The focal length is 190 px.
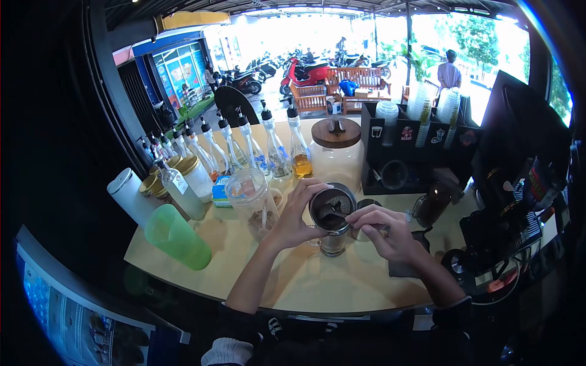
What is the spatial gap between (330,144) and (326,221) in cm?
17.8

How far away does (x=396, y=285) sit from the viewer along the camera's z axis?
1.178 feet

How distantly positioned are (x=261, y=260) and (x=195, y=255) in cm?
24.5

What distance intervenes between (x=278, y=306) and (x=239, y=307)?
0.110 meters

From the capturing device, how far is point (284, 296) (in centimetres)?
38.7

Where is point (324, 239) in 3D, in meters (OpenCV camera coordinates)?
(0.060, 0.112, 0.403)

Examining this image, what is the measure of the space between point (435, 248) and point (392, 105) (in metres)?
0.406

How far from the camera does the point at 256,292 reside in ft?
1.004

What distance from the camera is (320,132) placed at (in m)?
0.437

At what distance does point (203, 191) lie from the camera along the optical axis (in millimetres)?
587

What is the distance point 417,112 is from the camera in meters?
0.392

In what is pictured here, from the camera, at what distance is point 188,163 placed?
561 mm

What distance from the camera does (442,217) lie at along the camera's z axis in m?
0.444

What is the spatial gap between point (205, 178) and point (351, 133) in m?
0.474

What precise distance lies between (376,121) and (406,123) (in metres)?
0.085

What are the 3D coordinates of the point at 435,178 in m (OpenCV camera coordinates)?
(0.396, -0.029, 0.426)

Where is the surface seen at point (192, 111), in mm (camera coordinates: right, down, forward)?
(-3033, -2252, 4521)

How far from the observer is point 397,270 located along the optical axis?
366 millimetres
